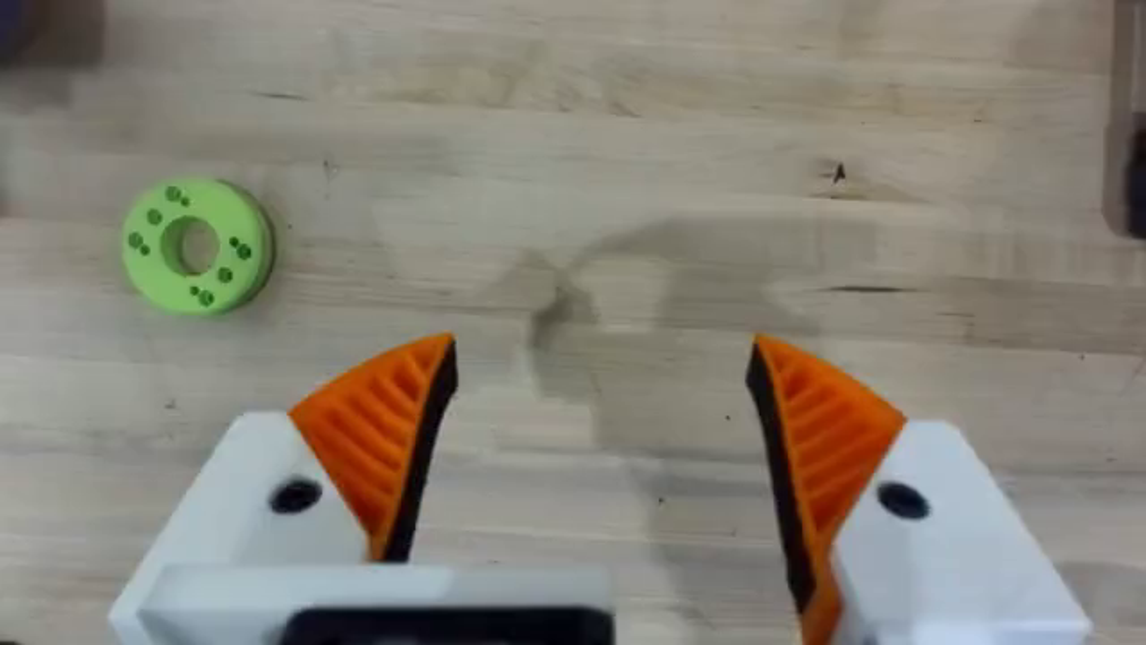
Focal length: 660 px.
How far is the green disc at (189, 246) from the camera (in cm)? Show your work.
True span ~ 9.3 cm
Opposite edges: (122, 246), (273, 246)
Apparent span = 273 - 122 = 151 px
Distance = focal length * true span / apparent span = 660 * 9.3 / 151 = 40.6 cm
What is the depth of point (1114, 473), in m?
0.437
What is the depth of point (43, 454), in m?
0.444
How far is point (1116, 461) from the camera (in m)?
0.436
